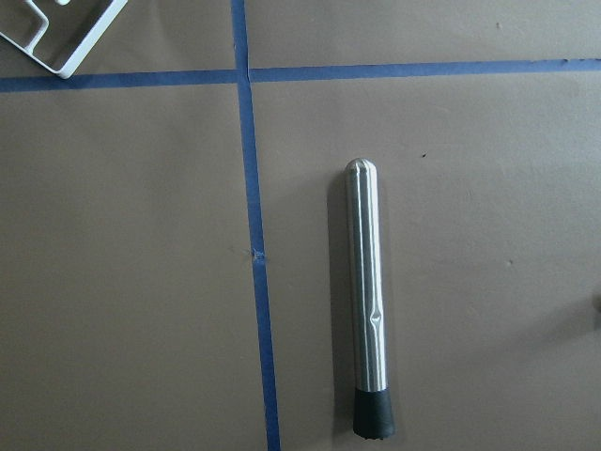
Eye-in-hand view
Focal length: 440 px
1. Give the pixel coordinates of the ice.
Not visible.
